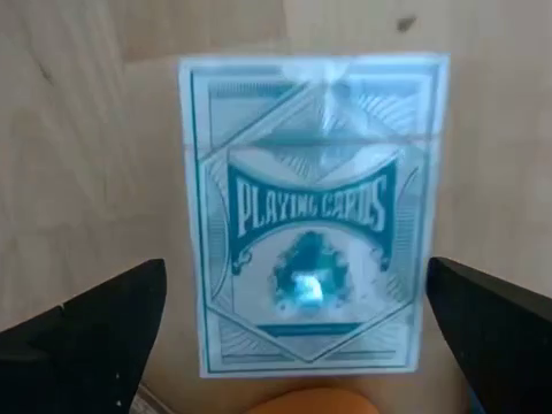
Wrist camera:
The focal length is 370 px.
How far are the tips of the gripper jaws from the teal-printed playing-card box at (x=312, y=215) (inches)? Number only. 0.8
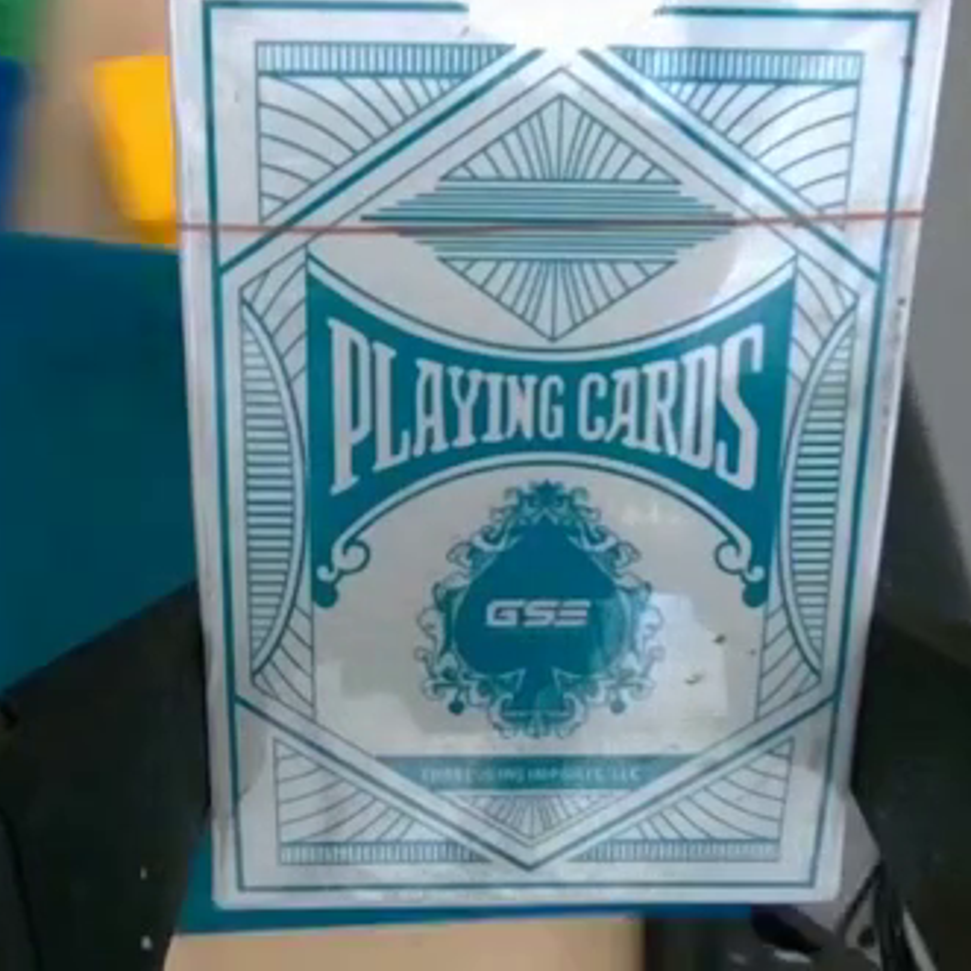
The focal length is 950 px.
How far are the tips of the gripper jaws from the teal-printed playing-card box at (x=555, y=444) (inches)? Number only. 1.1
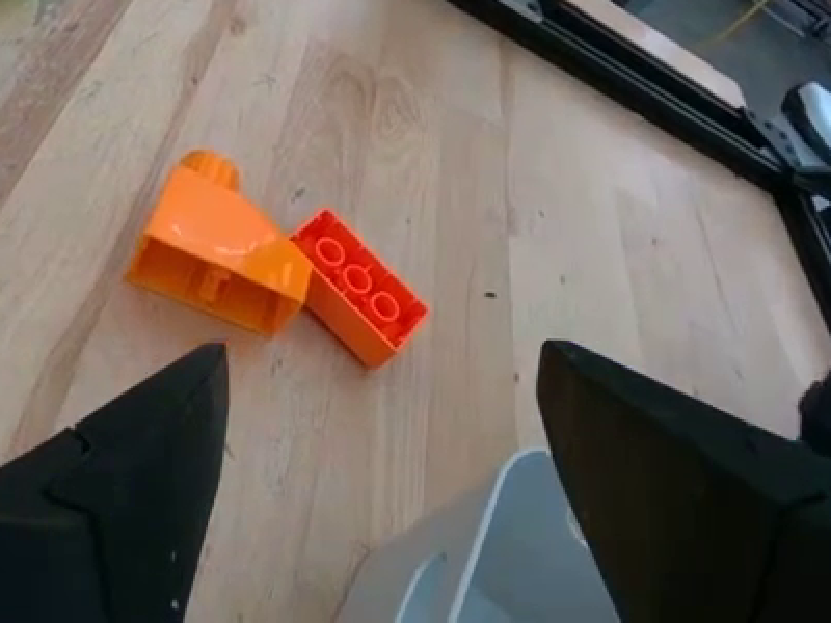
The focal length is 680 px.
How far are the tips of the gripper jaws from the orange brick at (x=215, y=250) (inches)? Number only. 5.5
